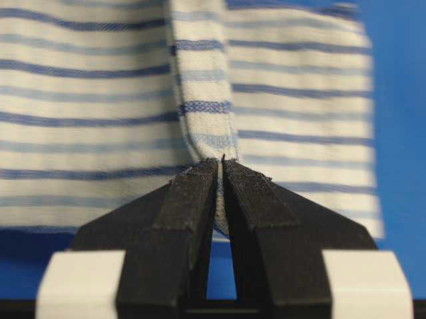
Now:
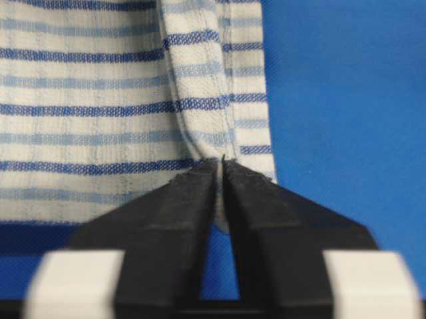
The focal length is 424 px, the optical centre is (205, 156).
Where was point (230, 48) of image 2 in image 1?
[332, 94]
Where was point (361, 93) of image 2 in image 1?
out of view
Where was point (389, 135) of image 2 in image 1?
out of view
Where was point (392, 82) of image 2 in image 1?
out of view
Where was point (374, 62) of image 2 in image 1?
out of view
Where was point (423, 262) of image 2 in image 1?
out of view
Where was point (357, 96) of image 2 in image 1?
out of view
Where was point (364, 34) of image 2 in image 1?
out of view
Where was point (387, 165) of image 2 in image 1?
out of view
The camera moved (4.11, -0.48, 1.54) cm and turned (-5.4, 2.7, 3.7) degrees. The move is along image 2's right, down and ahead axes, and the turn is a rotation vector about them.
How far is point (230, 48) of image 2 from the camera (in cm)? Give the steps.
In image 1: (332, 94)
Lens distortion: small
Corrected for the turn = (332, 94) rotated by (5.4, -2.7, -3.7) degrees = (307, 46)
Shift in x = 307 - 230 = 77 px
Pixels from centre = 307 - 205 = 102 px
Depth = (focal length * move right - pixels from centre * move ahead) / shift = (424 * 4.11 - 102 * 1.54) / 77 = (1742.64 - 157.08) / 77 = 1585.56 / 77 = 20.6 cm
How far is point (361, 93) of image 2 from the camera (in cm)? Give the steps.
In image 1: out of view, so can't triangulate
Estimated depth ≈ 22.0 cm
